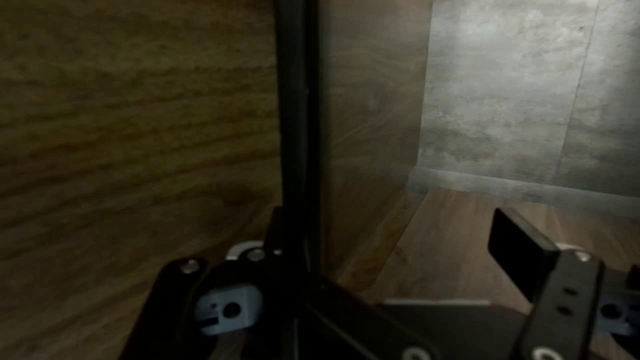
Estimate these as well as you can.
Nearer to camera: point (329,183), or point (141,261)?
Point (141,261).
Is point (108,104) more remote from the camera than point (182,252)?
no
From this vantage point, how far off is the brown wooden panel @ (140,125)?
6.5 inches or so.
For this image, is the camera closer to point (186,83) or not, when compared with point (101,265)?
no
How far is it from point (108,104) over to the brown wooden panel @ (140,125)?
About 0.7 inches, straight-line.
